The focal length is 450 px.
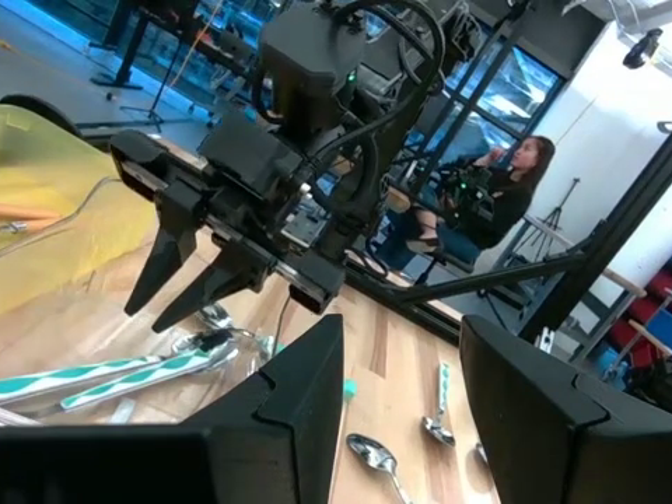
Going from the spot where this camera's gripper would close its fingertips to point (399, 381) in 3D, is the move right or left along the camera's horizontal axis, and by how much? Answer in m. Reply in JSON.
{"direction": "right", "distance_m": 0.061}

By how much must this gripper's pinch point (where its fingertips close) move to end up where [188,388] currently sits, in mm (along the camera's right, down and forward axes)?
(-129, 85, 245)

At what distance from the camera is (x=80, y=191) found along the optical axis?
496mm

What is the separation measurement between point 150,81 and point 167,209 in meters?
4.02

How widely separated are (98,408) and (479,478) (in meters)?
0.36

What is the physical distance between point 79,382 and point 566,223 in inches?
179.46

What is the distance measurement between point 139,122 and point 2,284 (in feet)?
10.93

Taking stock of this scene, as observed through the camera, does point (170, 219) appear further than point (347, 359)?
No

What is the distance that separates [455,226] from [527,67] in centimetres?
252.7

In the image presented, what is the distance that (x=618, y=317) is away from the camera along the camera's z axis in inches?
139.54

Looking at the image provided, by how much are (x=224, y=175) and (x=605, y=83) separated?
459.8 cm

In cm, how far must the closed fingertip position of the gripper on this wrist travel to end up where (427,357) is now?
55.7

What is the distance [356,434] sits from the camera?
1.334ft

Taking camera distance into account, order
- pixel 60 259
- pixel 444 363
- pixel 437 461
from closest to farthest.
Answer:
pixel 60 259
pixel 437 461
pixel 444 363

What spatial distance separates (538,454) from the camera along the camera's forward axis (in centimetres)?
6.7

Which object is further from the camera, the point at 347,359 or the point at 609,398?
the point at 347,359

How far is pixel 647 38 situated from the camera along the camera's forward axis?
11.874 feet

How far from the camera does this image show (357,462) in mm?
379

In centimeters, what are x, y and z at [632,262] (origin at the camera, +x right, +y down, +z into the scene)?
(264.2, 9.3, 387.3)

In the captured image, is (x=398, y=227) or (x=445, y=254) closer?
(x=398, y=227)

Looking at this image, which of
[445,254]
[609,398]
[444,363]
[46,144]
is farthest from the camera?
[445,254]

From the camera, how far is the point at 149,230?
531 millimetres

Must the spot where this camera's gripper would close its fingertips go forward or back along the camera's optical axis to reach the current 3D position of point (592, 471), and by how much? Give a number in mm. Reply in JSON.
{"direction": "back", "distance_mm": 55}

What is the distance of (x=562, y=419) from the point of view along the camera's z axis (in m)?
0.06

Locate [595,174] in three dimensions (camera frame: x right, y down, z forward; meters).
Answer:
(2.401, -0.719, 4.043)

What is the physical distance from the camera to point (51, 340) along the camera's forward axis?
328 mm

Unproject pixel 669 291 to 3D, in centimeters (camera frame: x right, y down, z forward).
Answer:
(275.0, 32.8, 354.7)
